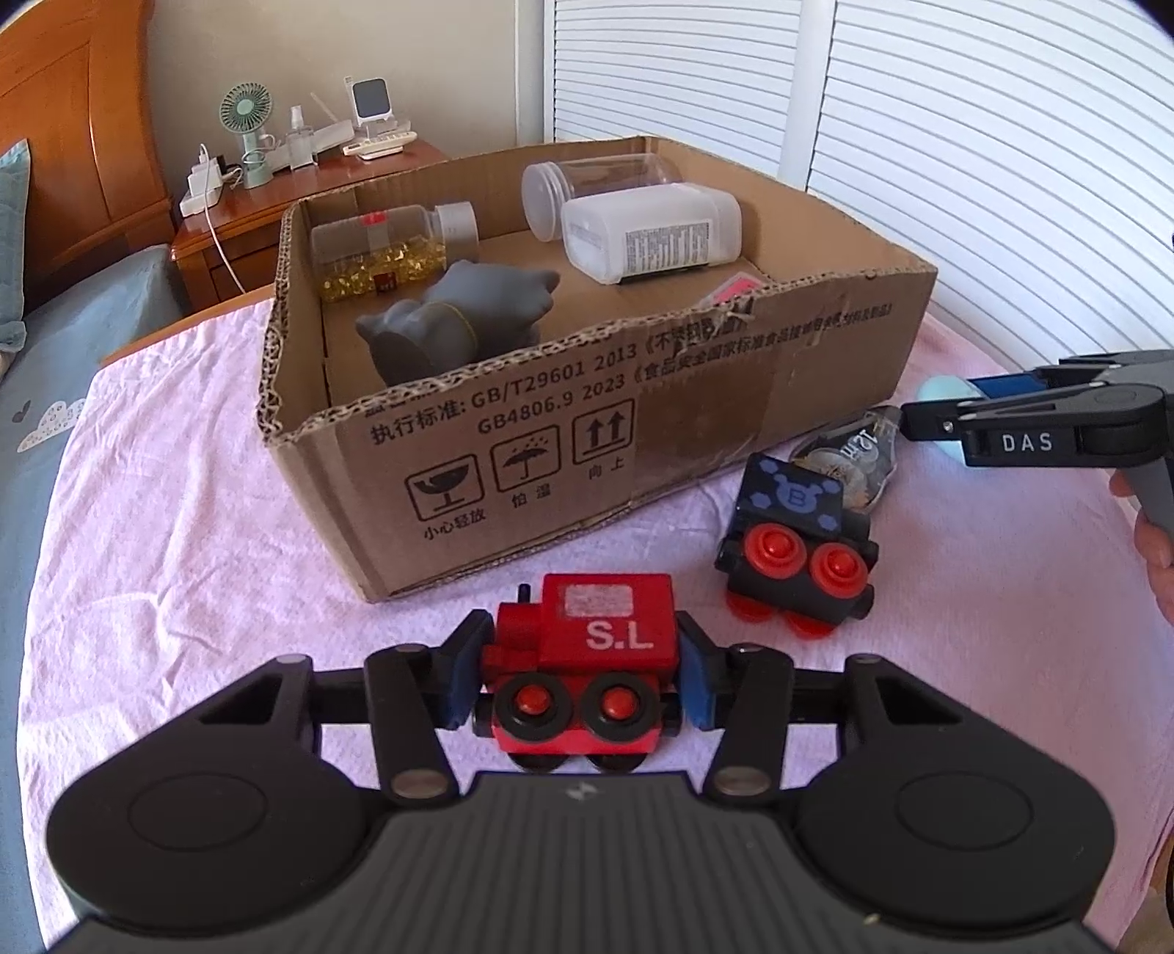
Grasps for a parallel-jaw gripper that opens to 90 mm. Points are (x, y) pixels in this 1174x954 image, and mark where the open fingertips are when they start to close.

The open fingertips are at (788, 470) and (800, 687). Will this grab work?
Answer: No

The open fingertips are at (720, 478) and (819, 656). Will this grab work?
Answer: No

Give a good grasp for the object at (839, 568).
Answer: [[700, 635], [867, 508]]

